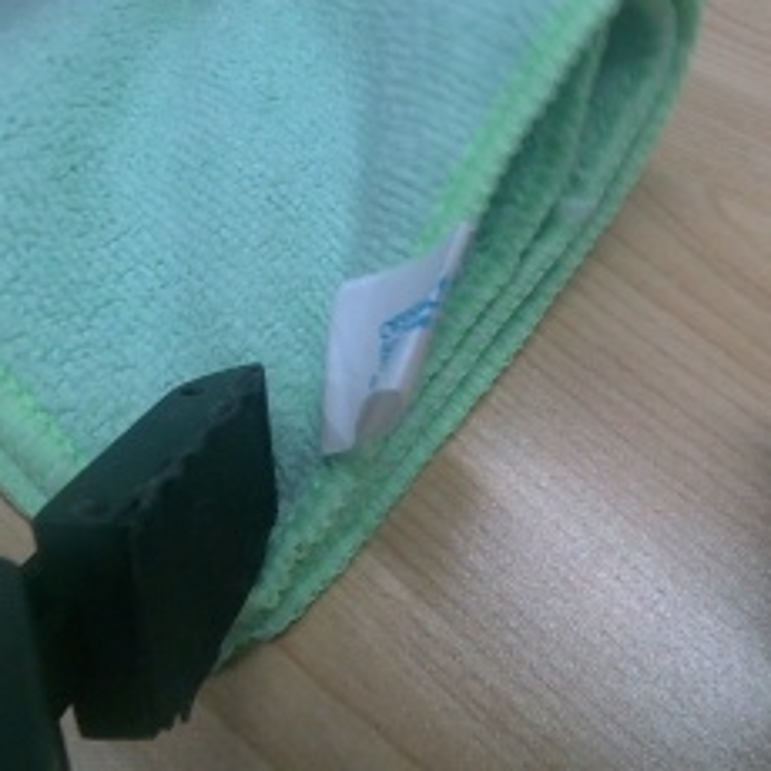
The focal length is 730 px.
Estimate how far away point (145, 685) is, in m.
0.06
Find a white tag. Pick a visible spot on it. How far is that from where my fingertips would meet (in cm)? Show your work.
Where the fingertips would meet: at (545, 424), depth ~ 11.2 cm
White tag: at (387, 303), depth ~ 8.5 cm
Ahead = object depth - fingertip depth = 8.5 - 11.2 = -2.7 cm
Right of the fingertips ~ -2.1 cm
Down from the fingertips ~ -1.6 cm
Distance = sqrt(ahead**2 + right**2 + down**2) = sqrt((-2.7)**2 + (-2.1)**2 + (-1.6)**2) = 3.8 cm
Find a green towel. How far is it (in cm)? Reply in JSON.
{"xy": [105, 165], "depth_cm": 10.6}
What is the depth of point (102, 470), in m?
0.07
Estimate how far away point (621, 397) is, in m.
0.11
